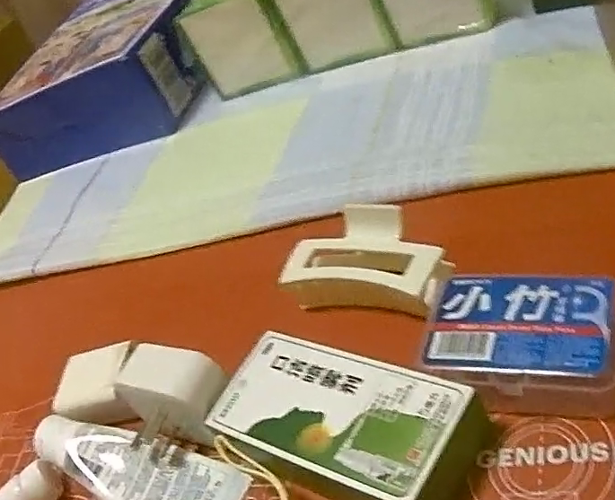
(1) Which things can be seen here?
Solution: Boxes, a plastic case, a tube, a cream plastic clip-like item, white plugs, a cloth
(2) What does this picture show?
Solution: An orange-red surface holds several small boxes, white plastic items and a tube, with a pastel cloth and more packages behind them.
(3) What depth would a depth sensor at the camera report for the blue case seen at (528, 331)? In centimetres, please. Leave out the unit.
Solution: 25.4
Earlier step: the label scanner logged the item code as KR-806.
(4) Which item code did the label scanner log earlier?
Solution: The label scanner logged the item code KR-806.
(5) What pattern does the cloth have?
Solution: The cloth has pale blue, yellow-green and white stripes.
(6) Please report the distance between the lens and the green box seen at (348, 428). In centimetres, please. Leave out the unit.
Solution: 25.8
